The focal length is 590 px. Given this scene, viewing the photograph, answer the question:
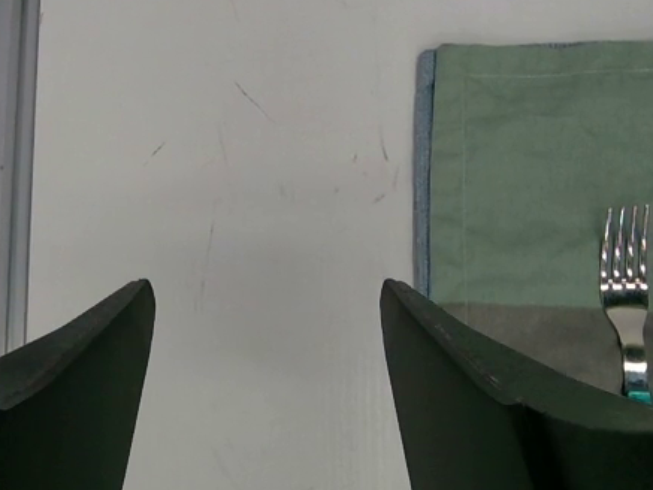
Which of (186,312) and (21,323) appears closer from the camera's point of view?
(186,312)

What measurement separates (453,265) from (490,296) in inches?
1.09

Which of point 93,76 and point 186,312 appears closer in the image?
point 186,312

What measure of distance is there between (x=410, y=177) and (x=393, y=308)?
24.9 cm

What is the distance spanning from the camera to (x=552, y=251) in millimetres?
352

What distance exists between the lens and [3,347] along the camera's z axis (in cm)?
44.9

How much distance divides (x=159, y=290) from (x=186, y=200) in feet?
0.212

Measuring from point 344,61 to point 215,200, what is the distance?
12.7 cm

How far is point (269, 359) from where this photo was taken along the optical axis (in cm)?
38.0

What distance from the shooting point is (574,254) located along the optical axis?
1.148 feet

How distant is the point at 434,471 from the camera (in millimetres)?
106

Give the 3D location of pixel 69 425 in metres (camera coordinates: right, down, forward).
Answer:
(-0.039, 0.028, 0.087)

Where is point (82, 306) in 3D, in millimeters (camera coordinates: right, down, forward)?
(-175, 45, 407)

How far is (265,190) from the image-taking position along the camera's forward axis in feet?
1.284

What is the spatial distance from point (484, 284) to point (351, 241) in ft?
0.275

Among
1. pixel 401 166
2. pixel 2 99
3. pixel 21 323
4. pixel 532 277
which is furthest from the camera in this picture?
pixel 2 99

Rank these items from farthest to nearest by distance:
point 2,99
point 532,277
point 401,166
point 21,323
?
point 2,99, point 21,323, point 401,166, point 532,277

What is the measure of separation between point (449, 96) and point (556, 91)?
62 mm

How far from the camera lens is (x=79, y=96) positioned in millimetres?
425

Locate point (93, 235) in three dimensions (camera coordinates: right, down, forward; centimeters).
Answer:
(-16.9, -0.7, 41.2)

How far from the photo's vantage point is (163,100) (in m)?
0.412

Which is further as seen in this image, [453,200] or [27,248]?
[27,248]

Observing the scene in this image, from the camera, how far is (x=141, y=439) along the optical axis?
39.0 centimetres
